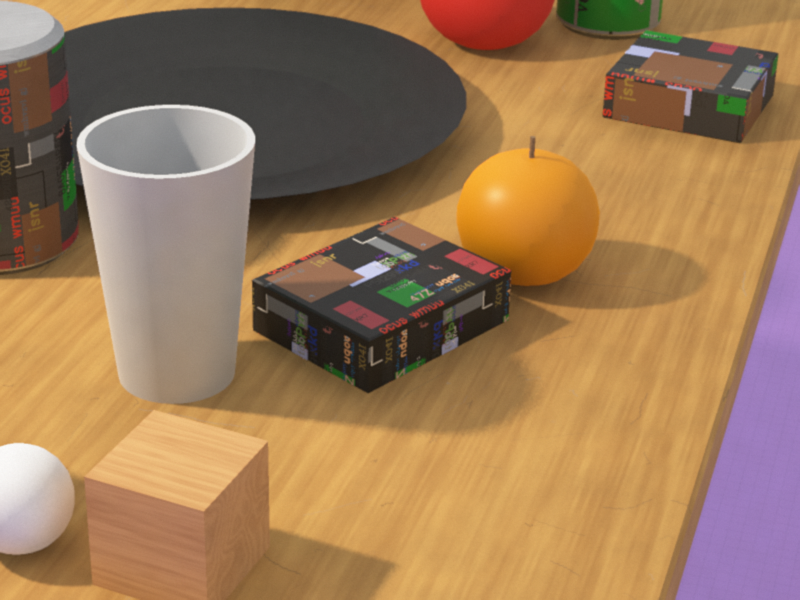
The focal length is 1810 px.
What is the depth value of the cup at (170, 243), in centimeters? About 70.2 cm.
Which one is farther, camera-wise: the plate at (276, 82) or the cube at (178, 510)? The plate.
Tell me if the box at (690, 86) is beyond 60 cm from the camera. True or false? True.
Pixel (196, 417) closer than 180 cm to the lens? True or false? True.
How far is pixel (44, 187) from me, looking through this camera, in centimeters? About 82.6 cm.
Guess how far pixel (63, 203) is from the lens. Report lengths in centimeters. About 84.2 cm.
Tell me how far into the scene pixel (550, 176) sits, measured from the camera. Report lengths in centimeters. About 81.1 cm.
Depth of pixel (36, 14) from the viewer, in centimeters? About 82.8 cm.
